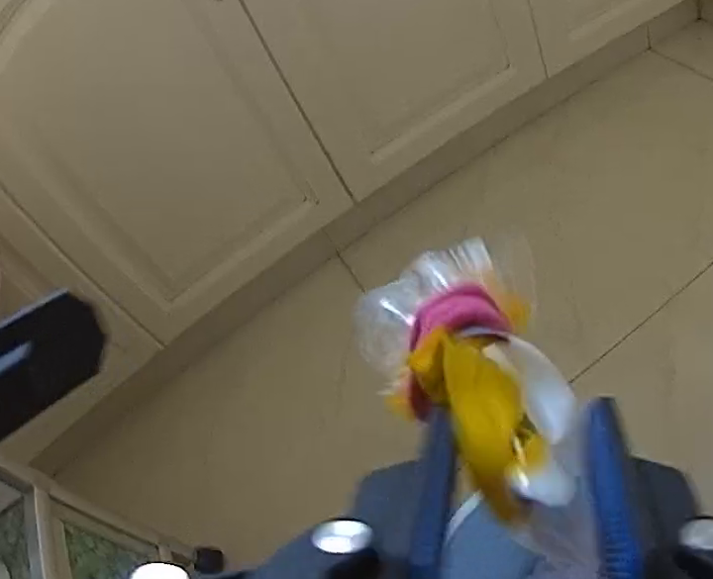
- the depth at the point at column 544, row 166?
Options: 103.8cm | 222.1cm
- 103.8cm
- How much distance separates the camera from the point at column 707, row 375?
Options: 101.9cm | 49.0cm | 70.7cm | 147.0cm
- 70.7cm
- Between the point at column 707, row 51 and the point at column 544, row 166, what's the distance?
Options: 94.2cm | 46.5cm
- 46.5cm
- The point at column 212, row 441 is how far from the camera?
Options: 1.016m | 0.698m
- 1.016m
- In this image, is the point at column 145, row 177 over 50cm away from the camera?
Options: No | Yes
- Yes
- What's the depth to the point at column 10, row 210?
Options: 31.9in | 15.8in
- 31.9in
